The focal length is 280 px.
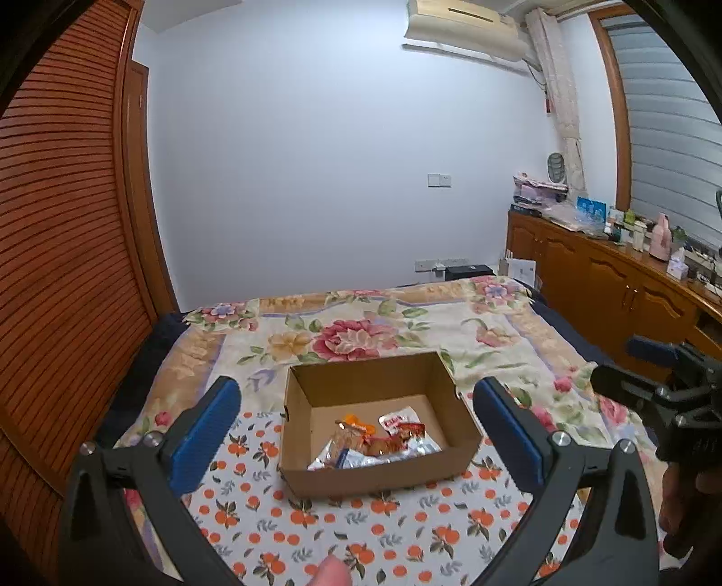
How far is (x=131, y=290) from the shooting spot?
0.687 metres

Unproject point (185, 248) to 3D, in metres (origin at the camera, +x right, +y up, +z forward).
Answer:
(-1.229, 0.363, 1.671)

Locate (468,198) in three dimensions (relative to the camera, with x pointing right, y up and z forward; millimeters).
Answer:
(787, 728, 1785)

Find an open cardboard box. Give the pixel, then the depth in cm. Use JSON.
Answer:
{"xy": [315, 478], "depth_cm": 34.5}

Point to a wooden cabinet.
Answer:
(600, 280)

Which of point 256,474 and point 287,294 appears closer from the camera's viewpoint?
point 256,474

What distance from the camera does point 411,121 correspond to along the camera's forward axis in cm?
152.2

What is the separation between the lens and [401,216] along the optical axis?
1801 mm

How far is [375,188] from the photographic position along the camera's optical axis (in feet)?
5.583

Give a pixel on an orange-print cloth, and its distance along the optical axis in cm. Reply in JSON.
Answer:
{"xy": [342, 537], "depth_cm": 32.1}

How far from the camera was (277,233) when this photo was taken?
68.53 inches

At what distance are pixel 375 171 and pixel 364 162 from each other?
0.092 metres

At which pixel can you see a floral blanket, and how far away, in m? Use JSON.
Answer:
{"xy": [361, 334], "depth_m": 0.917}

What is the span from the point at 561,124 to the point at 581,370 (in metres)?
1.707

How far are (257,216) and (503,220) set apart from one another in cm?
178.9

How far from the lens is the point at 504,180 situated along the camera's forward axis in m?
1.734

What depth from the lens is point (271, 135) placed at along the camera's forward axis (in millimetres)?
1453

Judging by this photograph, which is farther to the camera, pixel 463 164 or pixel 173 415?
pixel 463 164

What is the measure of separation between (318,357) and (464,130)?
5.797ft

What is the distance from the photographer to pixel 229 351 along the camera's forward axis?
80.2 cm

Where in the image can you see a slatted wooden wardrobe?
[62, 226]
